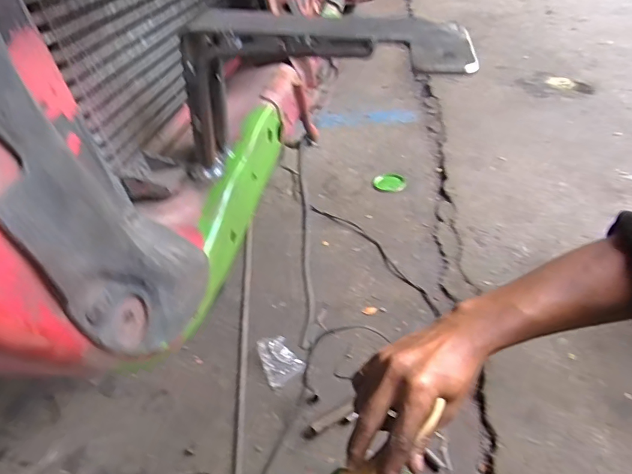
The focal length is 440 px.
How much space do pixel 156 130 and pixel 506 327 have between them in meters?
0.315

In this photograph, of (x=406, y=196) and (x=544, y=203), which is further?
(x=406, y=196)

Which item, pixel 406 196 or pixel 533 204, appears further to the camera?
pixel 406 196

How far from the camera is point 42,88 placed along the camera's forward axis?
222mm

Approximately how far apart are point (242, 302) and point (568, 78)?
1683mm

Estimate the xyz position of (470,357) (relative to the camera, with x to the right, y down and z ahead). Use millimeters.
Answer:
(119, 93, 333)

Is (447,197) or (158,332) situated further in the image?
(447,197)

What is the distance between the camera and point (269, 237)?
1291mm

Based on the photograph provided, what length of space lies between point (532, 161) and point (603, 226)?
13.45 inches

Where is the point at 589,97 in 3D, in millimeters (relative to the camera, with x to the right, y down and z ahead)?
(1061, -542, 1658)

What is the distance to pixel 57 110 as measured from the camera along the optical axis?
23.0cm

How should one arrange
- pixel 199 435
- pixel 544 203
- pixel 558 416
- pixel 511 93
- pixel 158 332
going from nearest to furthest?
pixel 158 332 < pixel 558 416 < pixel 199 435 < pixel 544 203 < pixel 511 93

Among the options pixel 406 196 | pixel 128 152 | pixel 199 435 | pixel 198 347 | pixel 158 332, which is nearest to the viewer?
pixel 158 332

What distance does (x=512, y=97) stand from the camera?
1786 millimetres

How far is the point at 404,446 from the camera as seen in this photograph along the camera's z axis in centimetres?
30.2

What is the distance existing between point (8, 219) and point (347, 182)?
4.342ft

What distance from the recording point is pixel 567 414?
0.711 metres

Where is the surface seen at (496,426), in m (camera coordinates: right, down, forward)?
(0.304, 0.320, 0.724)

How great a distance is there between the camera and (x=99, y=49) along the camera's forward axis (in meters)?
0.278

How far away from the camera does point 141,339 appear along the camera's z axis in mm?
216

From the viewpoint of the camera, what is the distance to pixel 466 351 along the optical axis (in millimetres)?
335

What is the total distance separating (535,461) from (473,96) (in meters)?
1.499

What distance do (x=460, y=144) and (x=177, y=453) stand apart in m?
1.230
